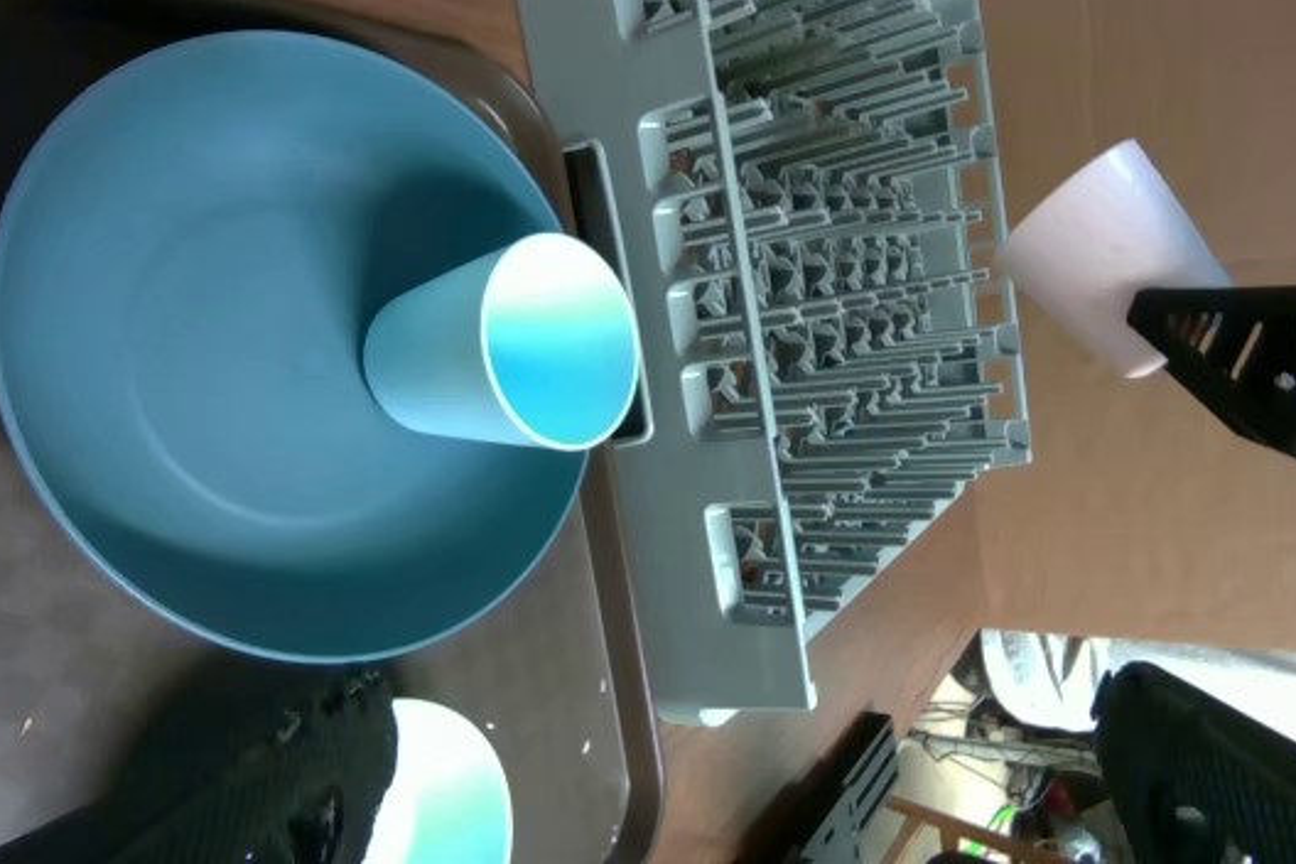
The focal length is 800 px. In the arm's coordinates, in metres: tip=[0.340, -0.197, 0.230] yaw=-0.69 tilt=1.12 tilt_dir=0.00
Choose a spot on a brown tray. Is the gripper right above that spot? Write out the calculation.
Brown tray: at (74, 663)
Spot straight below the gripper: (18, 609)
Error right in the image ≈ 0.014 m
Error up in the image ≈ -0.017 m
Image right, in the arm's axes = (cos(yaw), sin(yaw)) = (cos(-0.69), sin(-0.69)) = (0.771, -0.637)
Image up, in the arm's axes = (-sin(yaw), cos(yaw)) = (0.637, 0.771)
Move = error right × image right + error up × image up = 0.014 × (0.771, -0.637) + (-0.017) × (0.637, 0.771) = (0.000, -0.022) m
Goal = tip + move = (0.340, -0.197) + (0.000, -0.022) = (0.340, -0.219) m
Distance to move = √(0.000² + (-0.022)²) = 0.022 m
Lined up (within 0.02 m)? 0.022 ≥ 0.02, so no
